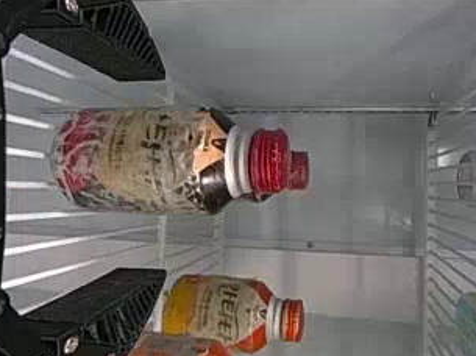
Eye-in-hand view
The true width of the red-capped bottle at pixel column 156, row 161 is 2.2in.
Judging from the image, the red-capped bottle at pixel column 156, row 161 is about 5.2in long.
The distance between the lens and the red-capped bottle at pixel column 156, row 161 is 6.8in.
